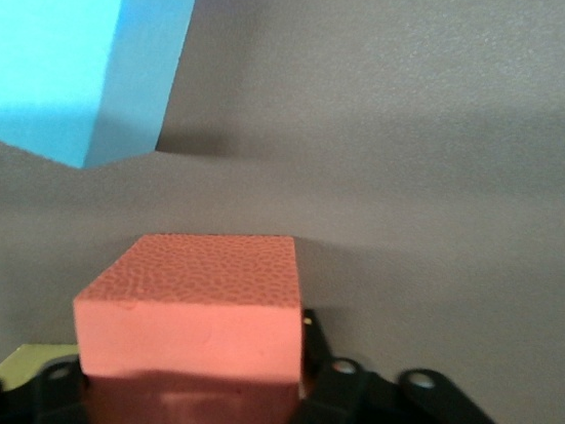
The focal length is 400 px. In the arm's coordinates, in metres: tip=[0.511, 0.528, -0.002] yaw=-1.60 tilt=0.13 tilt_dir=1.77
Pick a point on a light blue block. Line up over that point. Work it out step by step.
Light blue block: pixel (46, 34)
Where the gripper would land: (213, 323)
Error right in the picture ≈ -0.026 m
Error up in the picture ≈ 0.103 m
Picture right, in the arm's axes = (cos(yaw), sin(yaw)) = (cos(-1.60), sin(-1.60)) = (-0.029, -1.000)
Picture up, in the arm's axes = (-sin(yaw), cos(yaw)) = (1.000, -0.029)
Move = error right × picture right + error up × picture up = -0.026 × (-0.029, -1.000) + 0.103 × (1.000, -0.029) = (0.104, 0.023) m
New position = tip + move = (0.511, 0.528) + (0.104, 0.023) = (0.615, 0.551) m
Distance to move = √(0.104² + 0.023²) = 0.107 m
Already lined up (within 0.02 m)? 0.107 ≥ 0.02, so no
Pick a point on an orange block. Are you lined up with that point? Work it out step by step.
Orange block: pixel (188, 326)
Where the gripper would land: (213, 323)
Error right in the picture ≈ 0.004 m
Error up in the picture ≈ 0.031 m
Picture right, in the arm's axes = (cos(yaw), sin(yaw)) = (cos(-1.60), sin(-1.60)) = (-0.029, -1.000)
Picture up, in the arm's axes = (-sin(yaw), cos(yaw)) = (1.000, -0.029)
Move = error right × picture right + error up × picture up = 0.004 × (-0.029, -1.000) + 0.031 × (1.000, -0.029) = (0.031, -0.005) m
New position = tip + move = (0.511, 0.528) + (0.031, -0.005) = (0.542, 0.523) m
Distance to move = √(0.031² + (-0.005)²) = 0.031 m
Lined up (within 0.02 m)? 0.031 ≥ 0.02, so no
